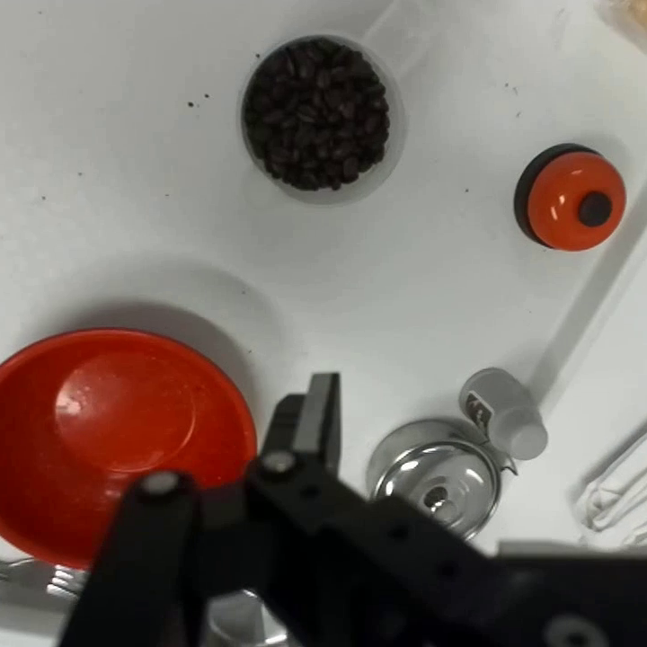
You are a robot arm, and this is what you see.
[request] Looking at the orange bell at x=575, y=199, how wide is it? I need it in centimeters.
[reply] 6.0 cm
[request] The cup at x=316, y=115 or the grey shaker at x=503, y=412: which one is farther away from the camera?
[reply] the grey shaker
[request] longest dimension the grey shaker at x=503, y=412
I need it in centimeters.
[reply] 7.7 cm
